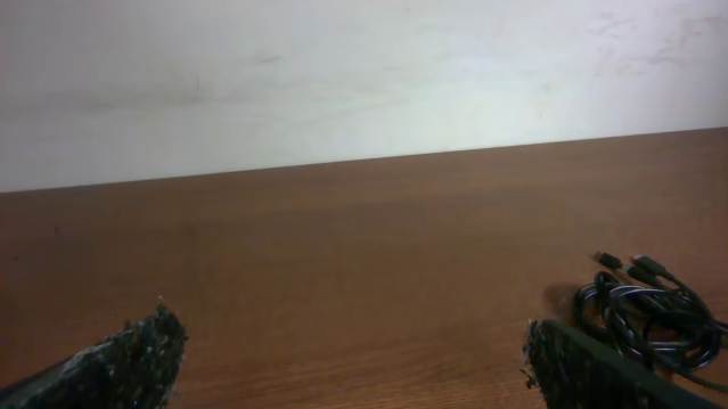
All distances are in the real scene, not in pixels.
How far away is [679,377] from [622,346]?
38 mm

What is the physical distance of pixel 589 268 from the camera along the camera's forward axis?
1.208ft

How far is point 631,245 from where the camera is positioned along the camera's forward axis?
39.6cm

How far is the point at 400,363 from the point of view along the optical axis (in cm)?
28.2

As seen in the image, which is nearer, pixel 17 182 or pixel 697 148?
pixel 17 182

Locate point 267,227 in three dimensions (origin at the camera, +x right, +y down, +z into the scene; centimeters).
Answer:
(-12.0, 2.8, 45.8)

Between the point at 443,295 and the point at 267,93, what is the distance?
0.41 m

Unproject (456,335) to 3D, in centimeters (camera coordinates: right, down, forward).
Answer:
(7.6, 10.8, 30.4)

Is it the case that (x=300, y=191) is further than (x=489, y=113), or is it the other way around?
(x=489, y=113)

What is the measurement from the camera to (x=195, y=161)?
601 millimetres

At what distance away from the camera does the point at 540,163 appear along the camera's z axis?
592 millimetres

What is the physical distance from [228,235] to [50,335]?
0.604 ft

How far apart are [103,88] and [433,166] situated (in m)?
0.51

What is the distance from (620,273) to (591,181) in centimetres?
21.4

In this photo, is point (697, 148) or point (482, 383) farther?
point (697, 148)

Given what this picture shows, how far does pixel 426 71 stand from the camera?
582 millimetres

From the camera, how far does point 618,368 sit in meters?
0.07

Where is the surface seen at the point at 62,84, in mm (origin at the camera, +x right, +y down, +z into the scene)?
(-430, -171, 523)

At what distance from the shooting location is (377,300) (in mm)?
343

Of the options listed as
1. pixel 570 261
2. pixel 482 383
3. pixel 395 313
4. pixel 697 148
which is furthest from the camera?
pixel 697 148

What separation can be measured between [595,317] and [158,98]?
61.1cm

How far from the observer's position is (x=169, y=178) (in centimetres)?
59.7

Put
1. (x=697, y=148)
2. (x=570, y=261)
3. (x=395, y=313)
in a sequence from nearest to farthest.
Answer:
(x=395, y=313)
(x=570, y=261)
(x=697, y=148)
